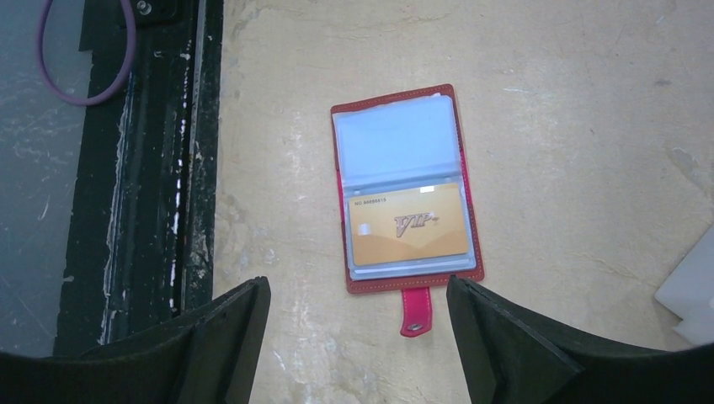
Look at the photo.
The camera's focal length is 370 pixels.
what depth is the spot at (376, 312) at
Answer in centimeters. Roughly 28.2 centimeters from the viewpoint.
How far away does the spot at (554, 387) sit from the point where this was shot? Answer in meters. Around 0.070 meters.
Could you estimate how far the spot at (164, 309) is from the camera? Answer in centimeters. 31.3 centimeters from the camera.
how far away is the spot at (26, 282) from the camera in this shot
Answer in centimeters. Its depth is about 33.8 centimeters.
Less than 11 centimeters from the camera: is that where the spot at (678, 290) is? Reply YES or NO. NO.
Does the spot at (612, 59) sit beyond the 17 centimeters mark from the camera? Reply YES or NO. YES.
